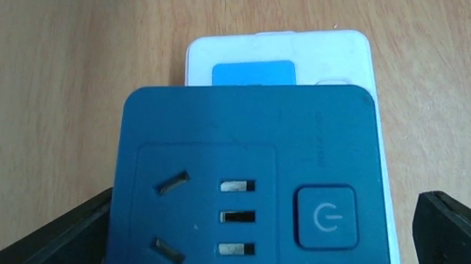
After a horizontal flip of the picture, would the power button seen at (327, 221) sit further to the right or left than the blue plug?

Left

Is it untrue that the power button seen at (327, 221) is not left of the blue plug?

No

